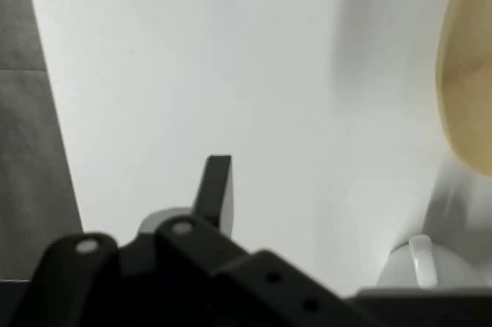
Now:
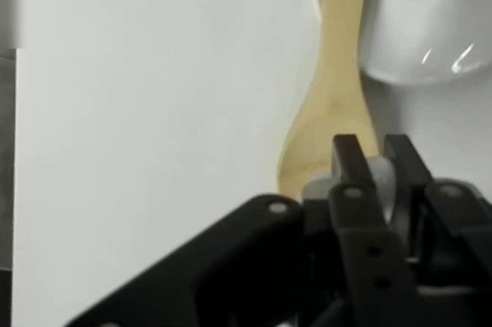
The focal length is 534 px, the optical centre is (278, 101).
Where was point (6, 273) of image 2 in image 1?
hidden
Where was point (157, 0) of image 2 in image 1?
out of view
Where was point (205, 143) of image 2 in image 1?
[312, 65]
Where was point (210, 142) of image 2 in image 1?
[319, 61]
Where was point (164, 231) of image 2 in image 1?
[273, 206]
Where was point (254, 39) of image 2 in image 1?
out of view
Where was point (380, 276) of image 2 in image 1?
on the gripper
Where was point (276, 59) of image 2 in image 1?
out of view
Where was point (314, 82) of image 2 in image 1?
out of view
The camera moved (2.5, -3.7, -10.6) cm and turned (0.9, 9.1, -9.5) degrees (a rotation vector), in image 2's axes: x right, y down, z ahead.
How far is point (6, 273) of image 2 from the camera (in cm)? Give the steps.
Match in image 1: hidden, so can't triangulate
Estimated depth ≈ 168.9 cm
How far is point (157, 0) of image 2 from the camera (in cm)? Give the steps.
Match in image 1: out of view, so can't triangulate
Estimated depth ≈ 27.4 cm
